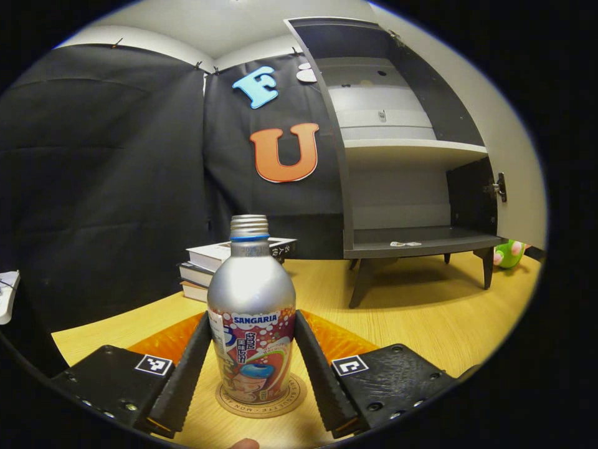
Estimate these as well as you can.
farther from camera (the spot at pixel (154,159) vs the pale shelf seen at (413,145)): The spot at pixel (154,159)
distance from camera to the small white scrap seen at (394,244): 13.0 in
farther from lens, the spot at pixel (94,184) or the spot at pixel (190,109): The spot at pixel (190,109)
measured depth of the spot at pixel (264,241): 4.7 in
